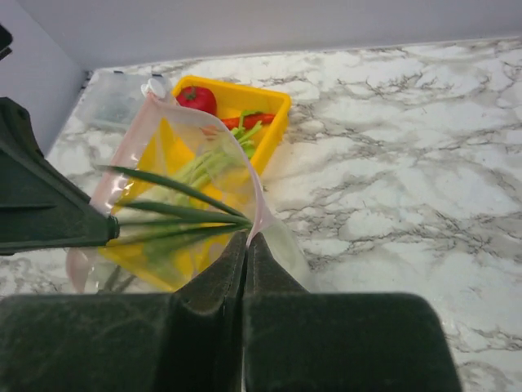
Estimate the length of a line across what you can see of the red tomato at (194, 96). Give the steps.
Real size ≈ 7.2 cm
Edge pixels: (180, 92), (216, 103)
Size in pixels = √((216 − 180)² + (103 − 92)²) = 38 px
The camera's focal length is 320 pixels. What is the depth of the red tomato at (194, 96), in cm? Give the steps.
Distance = focal length × real size / size in pixels = 320 × 7.2 / 38 = 60.6 cm
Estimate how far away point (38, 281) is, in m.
0.589
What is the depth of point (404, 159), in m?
0.507
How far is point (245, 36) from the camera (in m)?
0.684
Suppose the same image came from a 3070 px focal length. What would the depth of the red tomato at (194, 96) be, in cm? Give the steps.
Distance = focal length × real size / size in pixels = 3070 × 7.2 / 38 = 581.7 cm
